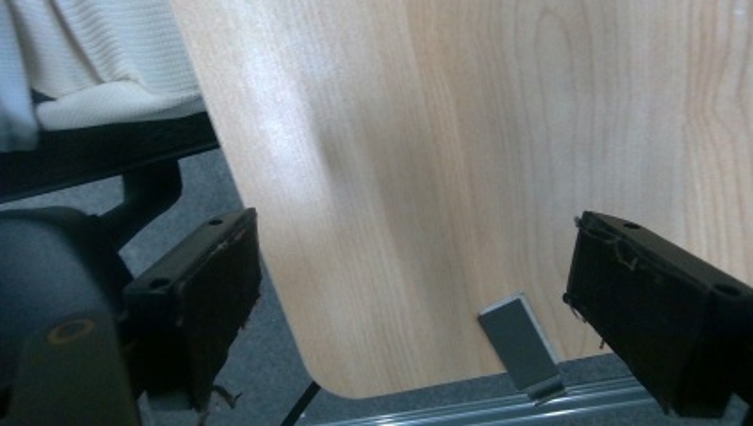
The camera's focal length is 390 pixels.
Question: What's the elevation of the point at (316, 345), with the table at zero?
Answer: Approximately 0 mm

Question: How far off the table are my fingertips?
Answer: Approximately 43 mm

